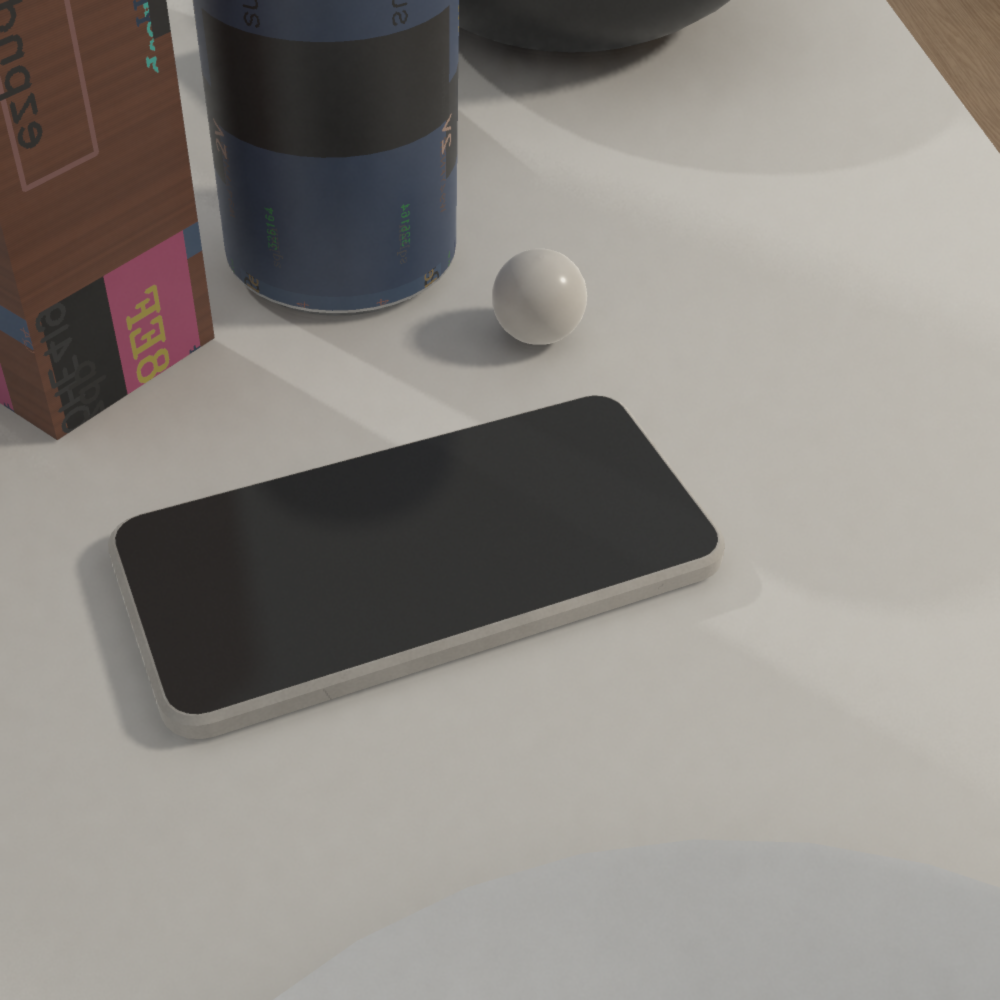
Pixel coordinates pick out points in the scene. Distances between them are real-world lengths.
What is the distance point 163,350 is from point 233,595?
3.90 inches

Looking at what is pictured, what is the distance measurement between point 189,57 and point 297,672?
0.318 meters

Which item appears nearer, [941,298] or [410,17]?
[410,17]

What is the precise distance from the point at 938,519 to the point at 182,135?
22.6 centimetres

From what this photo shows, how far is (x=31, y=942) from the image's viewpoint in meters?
0.273

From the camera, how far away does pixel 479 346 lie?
1.358ft

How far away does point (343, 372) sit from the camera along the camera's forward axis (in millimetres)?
403

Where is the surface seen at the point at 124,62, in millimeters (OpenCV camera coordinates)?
(-92, -107, 336)

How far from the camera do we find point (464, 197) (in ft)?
1.550

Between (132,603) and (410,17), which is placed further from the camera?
(410,17)

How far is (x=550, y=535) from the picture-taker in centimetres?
34.7

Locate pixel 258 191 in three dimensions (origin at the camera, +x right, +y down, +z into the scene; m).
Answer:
(-0.069, -0.088, 0.393)

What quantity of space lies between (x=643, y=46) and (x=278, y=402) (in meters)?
0.257

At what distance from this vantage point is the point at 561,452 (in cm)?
36.9

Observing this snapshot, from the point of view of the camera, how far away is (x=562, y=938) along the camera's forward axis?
260 millimetres

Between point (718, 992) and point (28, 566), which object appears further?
point (28, 566)

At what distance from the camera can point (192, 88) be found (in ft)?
1.707
